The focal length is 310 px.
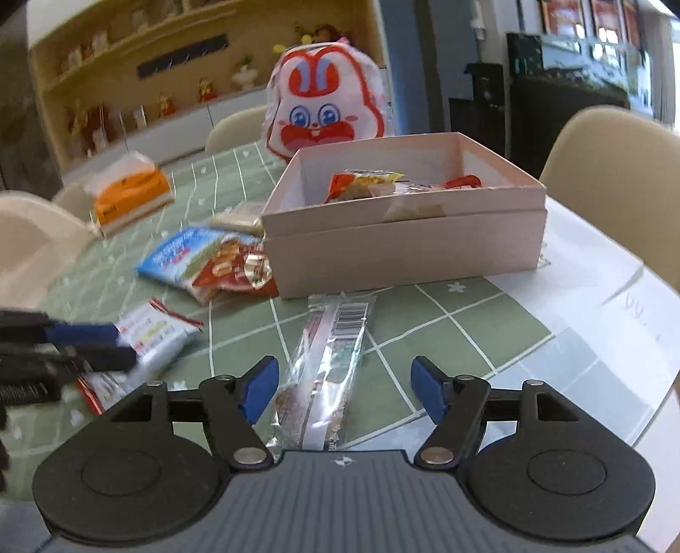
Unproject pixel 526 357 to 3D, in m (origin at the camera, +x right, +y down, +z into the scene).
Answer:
(0.104, 0.041, 0.157)

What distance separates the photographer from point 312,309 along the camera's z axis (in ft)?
0.719

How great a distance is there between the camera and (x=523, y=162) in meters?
1.927

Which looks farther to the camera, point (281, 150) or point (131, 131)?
point (131, 131)

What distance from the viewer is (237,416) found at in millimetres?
69

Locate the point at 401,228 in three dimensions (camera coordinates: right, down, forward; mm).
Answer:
(37, -37, 200)

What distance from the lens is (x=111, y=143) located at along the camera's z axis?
3.668ft

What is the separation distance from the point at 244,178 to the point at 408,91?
2803 millimetres

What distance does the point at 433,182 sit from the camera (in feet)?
1.213

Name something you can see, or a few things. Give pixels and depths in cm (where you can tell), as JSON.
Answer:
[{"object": "clear-wrapped bar", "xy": [330, 366]}, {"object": "pink box", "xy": [404, 251], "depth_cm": 21.0}]

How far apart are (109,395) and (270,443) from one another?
0.330 feet

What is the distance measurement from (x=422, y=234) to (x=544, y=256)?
0.119 meters

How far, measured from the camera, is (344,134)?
456 mm

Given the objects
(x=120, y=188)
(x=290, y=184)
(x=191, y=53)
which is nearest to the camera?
(x=290, y=184)

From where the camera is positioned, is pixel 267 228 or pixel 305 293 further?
pixel 305 293

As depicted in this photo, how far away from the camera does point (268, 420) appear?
156 mm

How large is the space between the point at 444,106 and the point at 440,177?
2837 millimetres

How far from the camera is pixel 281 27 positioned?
1.205 meters
